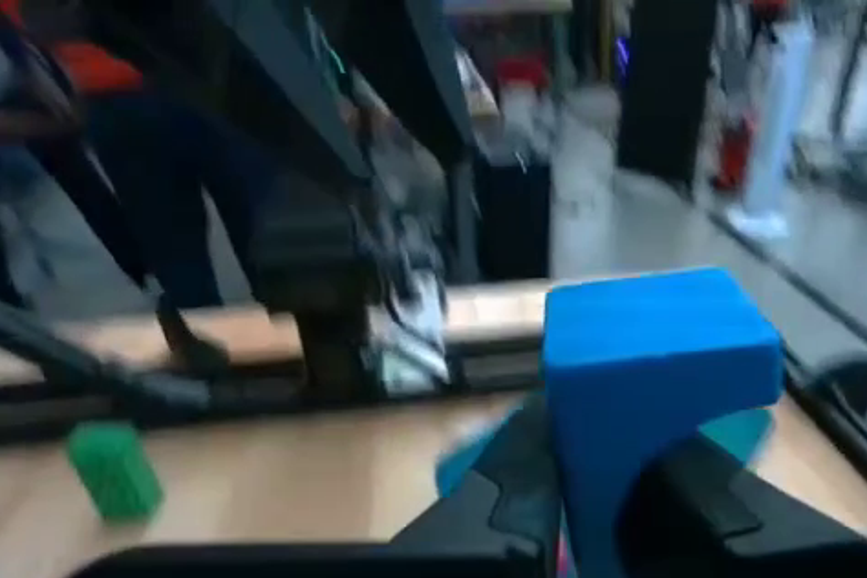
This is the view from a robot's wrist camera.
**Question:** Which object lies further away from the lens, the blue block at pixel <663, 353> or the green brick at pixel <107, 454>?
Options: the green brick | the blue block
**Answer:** the green brick

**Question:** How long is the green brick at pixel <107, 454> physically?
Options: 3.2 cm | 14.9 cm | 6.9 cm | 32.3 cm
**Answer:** 6.9 cm

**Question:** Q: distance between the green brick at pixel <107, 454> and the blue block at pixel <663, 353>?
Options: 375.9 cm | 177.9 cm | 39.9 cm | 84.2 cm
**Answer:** 39.9 cm

